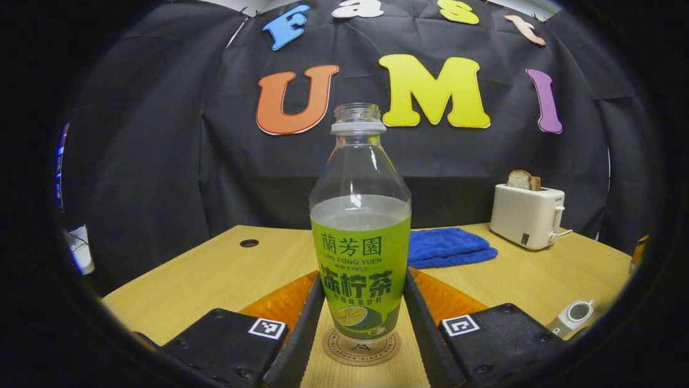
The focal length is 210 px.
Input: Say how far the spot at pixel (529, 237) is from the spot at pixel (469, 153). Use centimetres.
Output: Around 35.8 centimetres.
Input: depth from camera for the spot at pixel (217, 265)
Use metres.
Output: Around 0.361 metres.
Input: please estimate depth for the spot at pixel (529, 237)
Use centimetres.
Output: Around 32.6 centimetres.
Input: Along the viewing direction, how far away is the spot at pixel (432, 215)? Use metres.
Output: Around 0.592 metres.
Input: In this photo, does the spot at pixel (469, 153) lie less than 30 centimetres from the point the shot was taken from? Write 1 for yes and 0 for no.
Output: 0
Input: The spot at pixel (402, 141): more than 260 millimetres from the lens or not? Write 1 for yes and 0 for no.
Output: 1
